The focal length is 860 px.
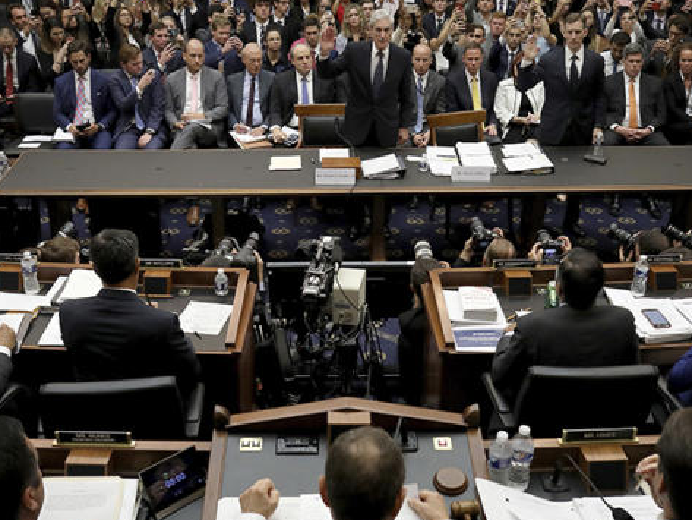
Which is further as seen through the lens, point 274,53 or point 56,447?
point 274,53

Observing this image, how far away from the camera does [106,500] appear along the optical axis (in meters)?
2.64

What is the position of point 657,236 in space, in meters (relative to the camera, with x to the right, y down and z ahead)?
(1.69, -0.13, 4.67)

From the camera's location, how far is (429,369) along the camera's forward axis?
4258 millimetres

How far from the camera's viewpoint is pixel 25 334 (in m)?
3.97

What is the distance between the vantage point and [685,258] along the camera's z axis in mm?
4498

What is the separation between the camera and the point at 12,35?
27.0ft

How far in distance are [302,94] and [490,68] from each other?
7.31 ft

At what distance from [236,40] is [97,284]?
4850 mm

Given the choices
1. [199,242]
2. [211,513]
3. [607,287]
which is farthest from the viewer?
[199,242]

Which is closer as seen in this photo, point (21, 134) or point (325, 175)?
point (325, 175)

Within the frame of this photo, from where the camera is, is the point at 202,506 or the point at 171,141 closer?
the point at 202,506

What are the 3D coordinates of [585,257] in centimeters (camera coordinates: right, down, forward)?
(93, -1, 334)

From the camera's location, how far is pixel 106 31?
32.2ft

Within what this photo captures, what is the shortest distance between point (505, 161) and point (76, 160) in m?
3.15

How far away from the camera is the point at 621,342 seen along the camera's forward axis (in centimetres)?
342

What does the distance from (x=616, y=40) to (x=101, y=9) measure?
5809 mm

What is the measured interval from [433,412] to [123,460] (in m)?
1.07

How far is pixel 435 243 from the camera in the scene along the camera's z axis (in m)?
6.68

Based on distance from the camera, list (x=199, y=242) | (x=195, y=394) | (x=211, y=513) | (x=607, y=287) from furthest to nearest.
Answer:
(x=199, y=242)
(x=607, y=287)
(x=195, y=394)
(x=211, y=513)

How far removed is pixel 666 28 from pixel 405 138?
3.83m

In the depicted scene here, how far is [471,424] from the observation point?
9.67 ft

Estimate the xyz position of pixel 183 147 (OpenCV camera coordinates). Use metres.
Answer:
(-1.32, -0.91, 6.99)
